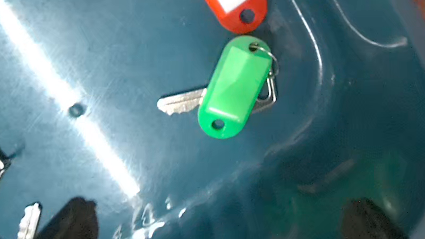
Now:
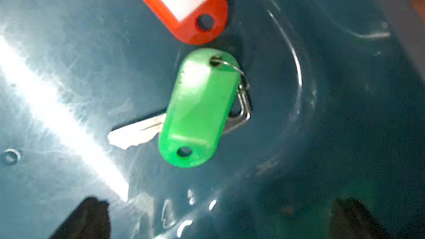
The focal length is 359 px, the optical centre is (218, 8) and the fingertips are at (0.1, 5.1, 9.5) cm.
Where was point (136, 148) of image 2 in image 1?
[178, 116]
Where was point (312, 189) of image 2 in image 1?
[326, 172]
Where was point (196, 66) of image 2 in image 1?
[236, 50]
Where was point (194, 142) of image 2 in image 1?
[227, 117]
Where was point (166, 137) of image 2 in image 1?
[204, 109]
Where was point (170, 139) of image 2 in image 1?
[208, 111]
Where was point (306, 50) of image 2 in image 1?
[328, 48]
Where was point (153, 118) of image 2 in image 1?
[196, 92]
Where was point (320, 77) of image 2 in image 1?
[338, 73]
